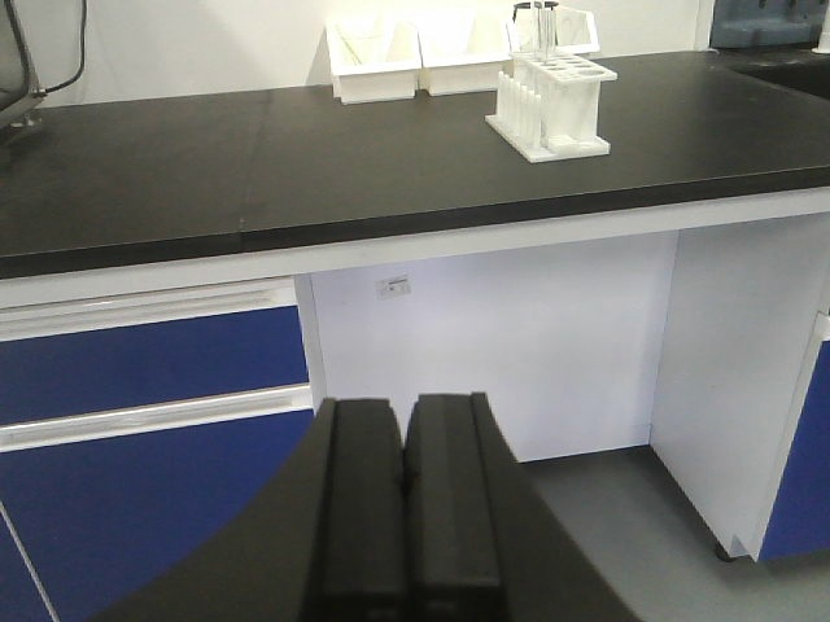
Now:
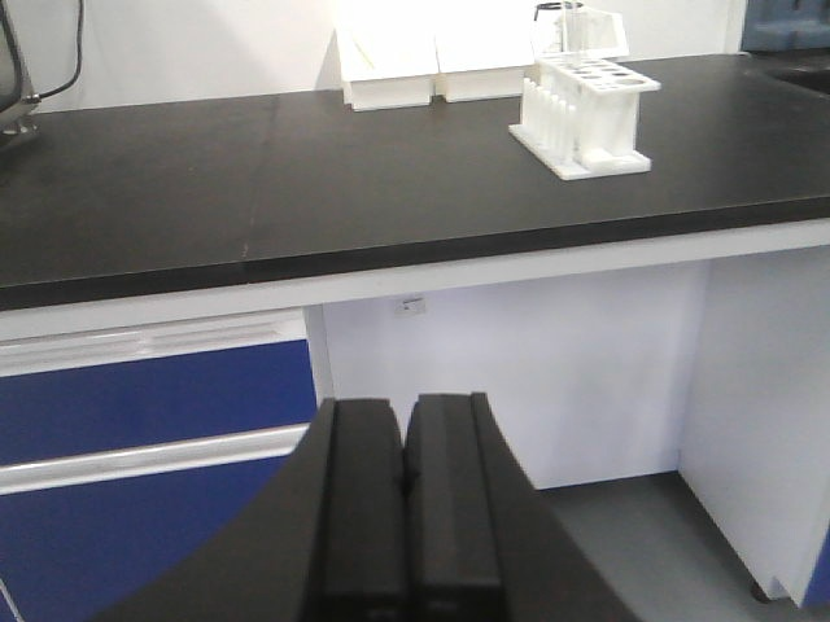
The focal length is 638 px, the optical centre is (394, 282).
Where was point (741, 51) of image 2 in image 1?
[710, 47]
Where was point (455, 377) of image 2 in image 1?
[440, 356]
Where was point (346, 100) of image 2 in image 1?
[336, 94]
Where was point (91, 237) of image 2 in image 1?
[99, 214]
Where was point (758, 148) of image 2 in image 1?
[710, 133]
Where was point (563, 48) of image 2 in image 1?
[536, 44]
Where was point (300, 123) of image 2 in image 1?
[291, 115]
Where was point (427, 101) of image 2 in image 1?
[411, 95]
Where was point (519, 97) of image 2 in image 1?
[496, 90]
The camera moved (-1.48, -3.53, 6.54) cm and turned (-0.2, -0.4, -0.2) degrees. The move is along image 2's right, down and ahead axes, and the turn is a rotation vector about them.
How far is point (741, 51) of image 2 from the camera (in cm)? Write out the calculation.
Match in image 1: (710, 47)
Lens distortion: small
With the camera's turn undone = (710, 47) rotated by (0.2, 0.4, 0.2) degrees = (717, 45)
Disparity in x = 717 − 741 = -24 px
Pixels from centre = 717 − 394 = 323 px
Depth = (focal length × move right − pixels from centre × move ahead) / disparity = (638 × (-1.48) − 323 × 6.54) / (-24) = (-944.24 − 2112.42) / (-24) = -3056.66 / (-24) = 127.4 cm
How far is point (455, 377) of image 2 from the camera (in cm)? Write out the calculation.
Match in image 1: (440, 356)
Lens distortion: small
With the camera's turn undone = (440, 356) rotated by (0.2, 0.4, 0.2) degrees = (444, 354)
Disparity in y = 354 − 377 = -23 px
Pixels from centre = 354 − 282 = 72 px
Depth = (focal length × move down − pixels from centre × move ahead) / disparity = (638 × (-3.53) − 72 × 6.54) / (-23) = (-2252.14 − 470.88) / (-23) = -2723.02 / (-23) = 118.4 cm
